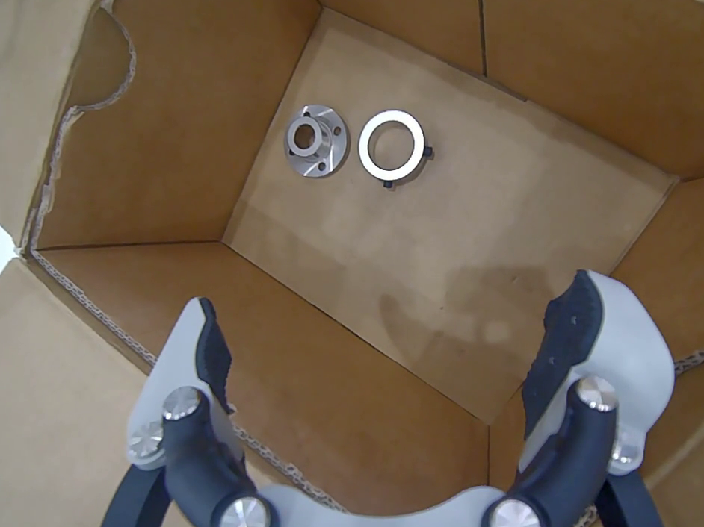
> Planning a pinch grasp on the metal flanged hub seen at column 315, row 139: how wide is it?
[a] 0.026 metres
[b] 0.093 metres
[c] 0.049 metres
c
